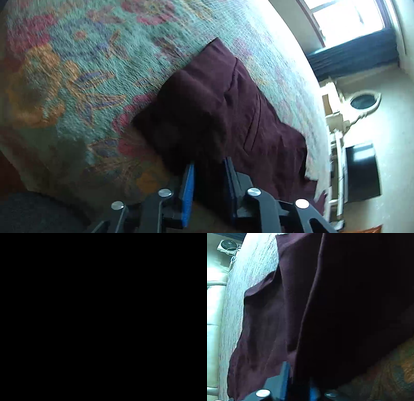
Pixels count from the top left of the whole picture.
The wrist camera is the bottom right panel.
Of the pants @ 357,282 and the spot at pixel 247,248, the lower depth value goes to the pants @ 357,282.
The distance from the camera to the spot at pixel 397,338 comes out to 3.8 in.
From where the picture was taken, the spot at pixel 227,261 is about 84.2 in away.
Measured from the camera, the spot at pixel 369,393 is 4.0 in away.
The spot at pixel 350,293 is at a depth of 4.1 in.
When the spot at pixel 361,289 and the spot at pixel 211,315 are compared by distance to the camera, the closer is the spot at pixel 361,289.
